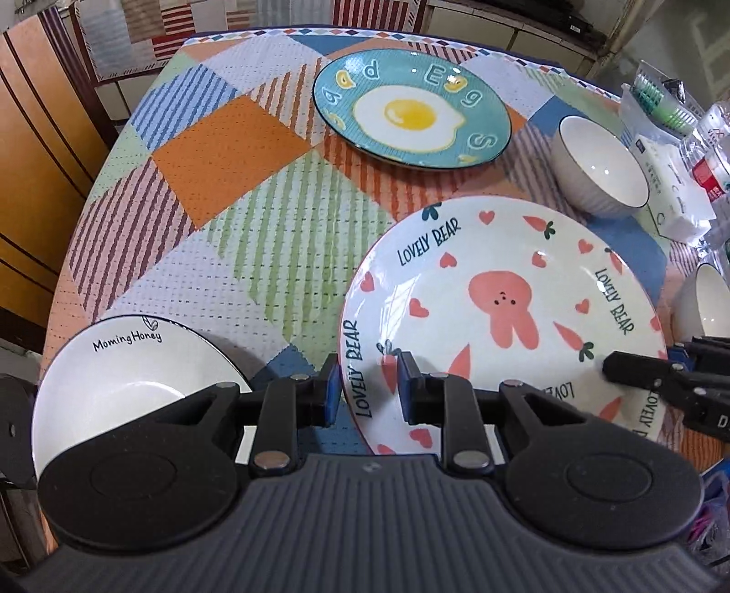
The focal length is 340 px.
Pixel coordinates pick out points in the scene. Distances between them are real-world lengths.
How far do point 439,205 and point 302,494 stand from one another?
0.593 ft

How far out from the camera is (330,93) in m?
0.298

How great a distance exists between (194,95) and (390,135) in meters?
0.236

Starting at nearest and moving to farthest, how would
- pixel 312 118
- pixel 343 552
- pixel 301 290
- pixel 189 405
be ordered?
pixel 343 552 → pixel 189 405 → pixel 301 290 → pixel 312 118

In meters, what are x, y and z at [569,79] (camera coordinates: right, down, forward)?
(0.339, -0.343, 0.428)

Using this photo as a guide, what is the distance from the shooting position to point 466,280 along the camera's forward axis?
0.198 meters

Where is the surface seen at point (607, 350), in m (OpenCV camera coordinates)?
(0.151, 0.043, 0.175)

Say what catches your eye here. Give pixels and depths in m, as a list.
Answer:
- blue fried-egg plate (410, 110): 0.316 m
- checked cloth (219, 182): 0.265 m
- white bowl (602, 169): 0.291 m

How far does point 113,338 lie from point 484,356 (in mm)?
237

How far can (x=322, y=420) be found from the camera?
104 millimetres

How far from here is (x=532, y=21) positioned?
887mm

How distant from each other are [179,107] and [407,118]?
0.254 m

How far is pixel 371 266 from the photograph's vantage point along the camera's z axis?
0.179 m

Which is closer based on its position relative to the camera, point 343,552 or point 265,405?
point 343,552

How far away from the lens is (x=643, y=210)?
32.2 cm

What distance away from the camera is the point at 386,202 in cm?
27.3

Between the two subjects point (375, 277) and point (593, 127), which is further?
point (593, 127)

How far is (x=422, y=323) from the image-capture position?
0.184 meters
